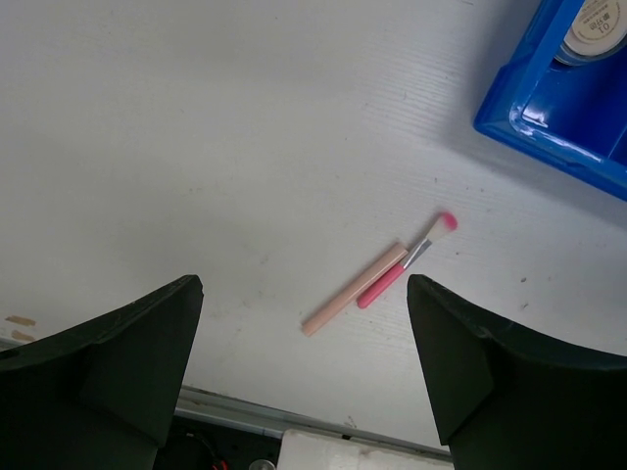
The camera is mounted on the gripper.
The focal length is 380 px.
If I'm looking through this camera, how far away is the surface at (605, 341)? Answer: I'd estimate 37.6 cm.
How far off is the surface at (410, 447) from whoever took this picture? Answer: That's 42.1 cm.
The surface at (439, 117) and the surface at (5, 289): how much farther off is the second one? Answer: Looks like 5.9 cm.
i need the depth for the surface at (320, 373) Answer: Depth: 40.1 cm.
